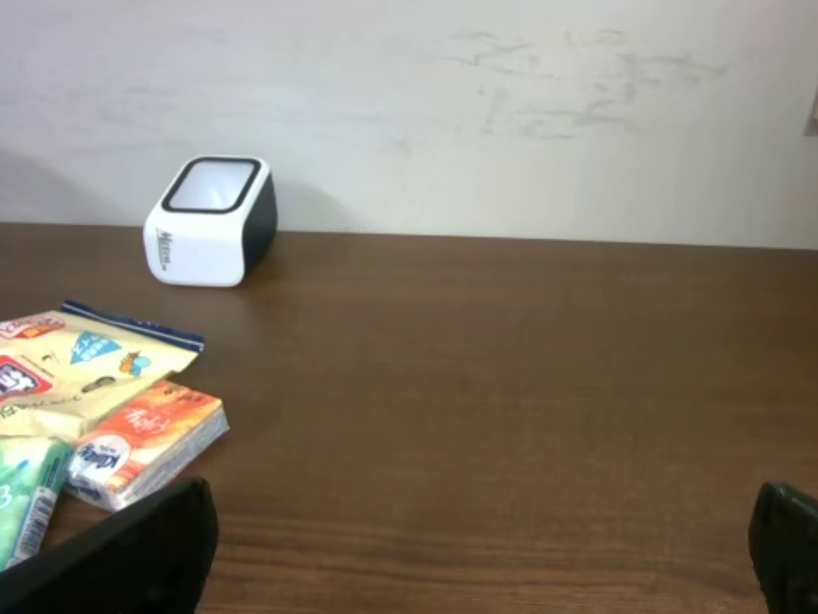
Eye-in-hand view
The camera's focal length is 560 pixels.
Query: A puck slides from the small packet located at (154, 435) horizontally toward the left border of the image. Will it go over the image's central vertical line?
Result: No.
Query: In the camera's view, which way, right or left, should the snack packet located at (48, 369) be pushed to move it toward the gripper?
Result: Right.
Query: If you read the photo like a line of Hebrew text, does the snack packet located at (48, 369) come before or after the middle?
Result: After.
